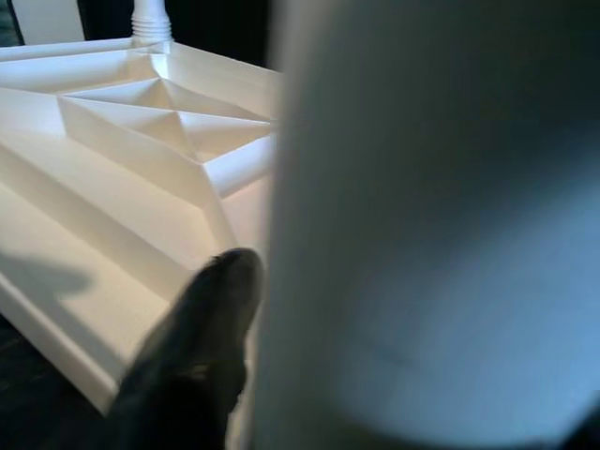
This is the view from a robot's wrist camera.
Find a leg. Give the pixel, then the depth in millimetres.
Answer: <432, 234>, 71 millimeters
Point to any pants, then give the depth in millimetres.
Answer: I don't see the pants anywhere in the frame.
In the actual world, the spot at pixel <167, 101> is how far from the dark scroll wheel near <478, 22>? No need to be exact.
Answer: This photo doesn't show any dark scroll wheel.
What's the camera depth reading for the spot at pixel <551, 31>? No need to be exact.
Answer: The spot at pixel <551, 31> sits about 62 millimeters away.
